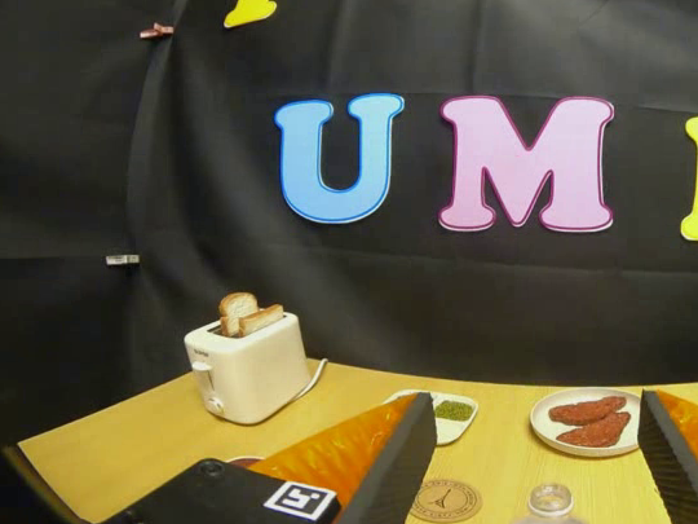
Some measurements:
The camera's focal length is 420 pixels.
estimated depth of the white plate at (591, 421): 52.7 cm.
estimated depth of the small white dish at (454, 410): 64.5 cm.
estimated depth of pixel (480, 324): 83.5 cm.
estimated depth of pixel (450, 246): 83.3 cm.
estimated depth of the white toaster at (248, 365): 65.1 cm.
